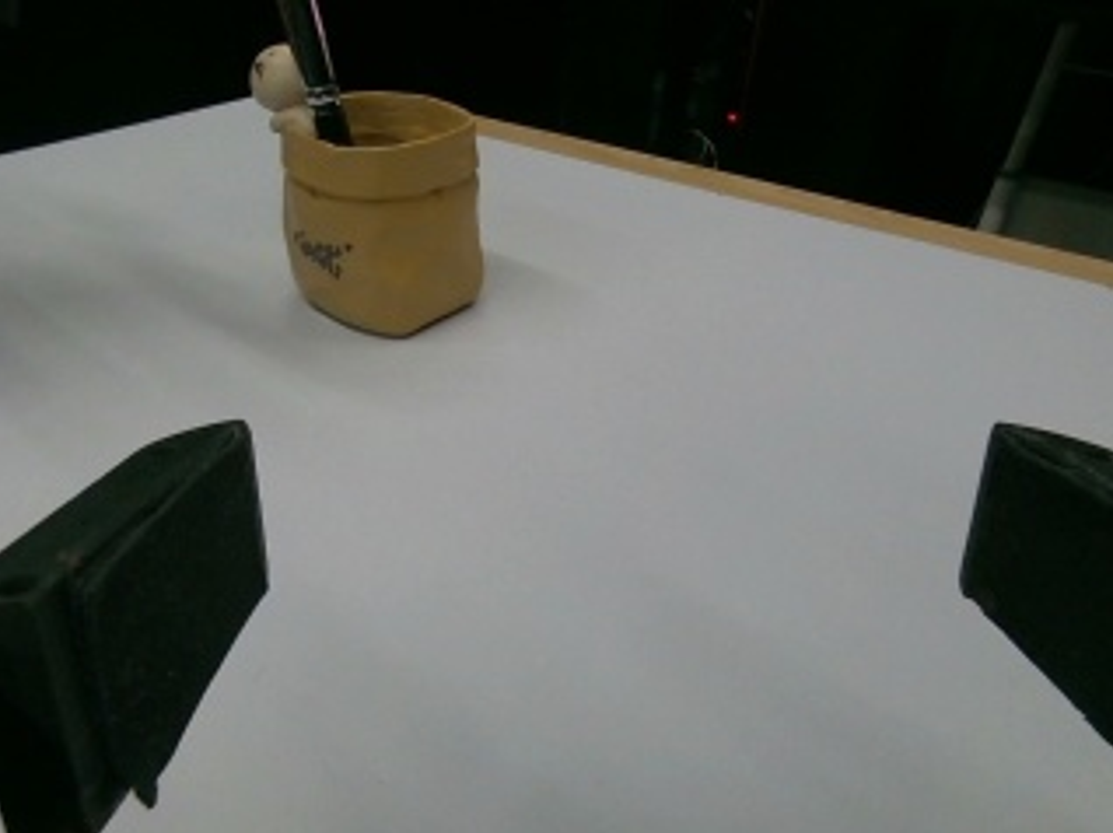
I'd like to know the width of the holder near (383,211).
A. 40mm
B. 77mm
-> B.
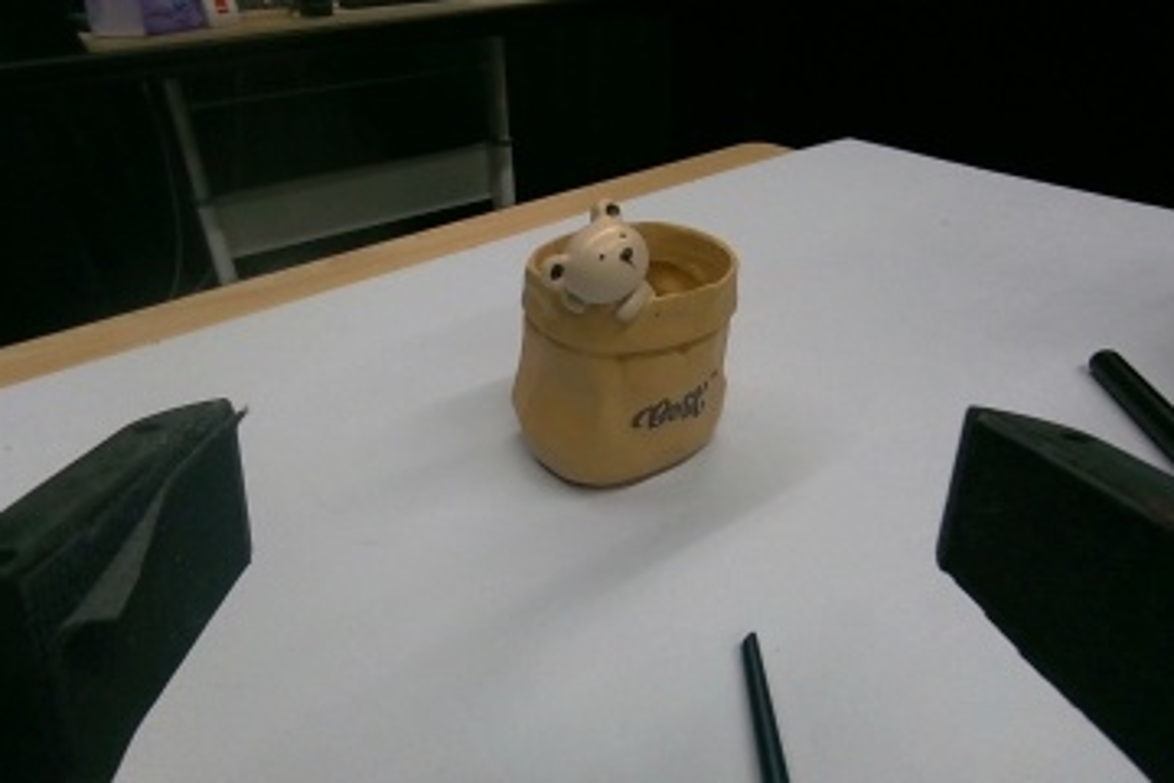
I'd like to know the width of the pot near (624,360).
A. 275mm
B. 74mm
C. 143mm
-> B.
